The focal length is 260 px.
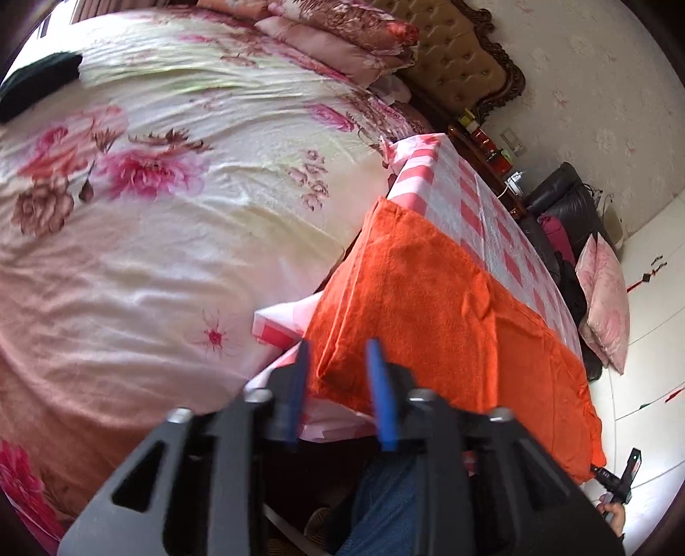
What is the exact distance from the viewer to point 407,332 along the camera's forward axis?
0.168 m

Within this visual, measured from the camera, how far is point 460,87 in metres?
1.065

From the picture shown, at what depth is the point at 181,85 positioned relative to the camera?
331 mm

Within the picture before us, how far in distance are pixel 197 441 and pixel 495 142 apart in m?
1.782

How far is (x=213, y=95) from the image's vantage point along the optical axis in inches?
14.37

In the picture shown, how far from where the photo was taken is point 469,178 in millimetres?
479

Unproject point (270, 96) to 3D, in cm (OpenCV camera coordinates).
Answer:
(-15.6, -40.3, 45.6)

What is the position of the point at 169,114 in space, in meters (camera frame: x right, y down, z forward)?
(-0.275, -0.268, 0.290)

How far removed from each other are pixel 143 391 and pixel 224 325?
10.4 centimetres

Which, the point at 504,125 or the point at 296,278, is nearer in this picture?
the point at 296,278

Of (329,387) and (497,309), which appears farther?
(497,309)

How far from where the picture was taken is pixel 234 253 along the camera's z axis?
26.7 centimetres

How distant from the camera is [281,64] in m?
0.612

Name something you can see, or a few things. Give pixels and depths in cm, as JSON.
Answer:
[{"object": "bed", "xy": [162, 205], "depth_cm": 23.5}, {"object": "bench", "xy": [475, 209], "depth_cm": 38.7}, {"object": "orange pants", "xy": [432, 312], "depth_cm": 18.9}]

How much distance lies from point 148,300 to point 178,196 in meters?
0.131

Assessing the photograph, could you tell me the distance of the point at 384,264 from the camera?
188mm

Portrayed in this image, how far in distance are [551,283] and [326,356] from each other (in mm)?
755

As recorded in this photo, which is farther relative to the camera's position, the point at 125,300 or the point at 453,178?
the point at 453,178
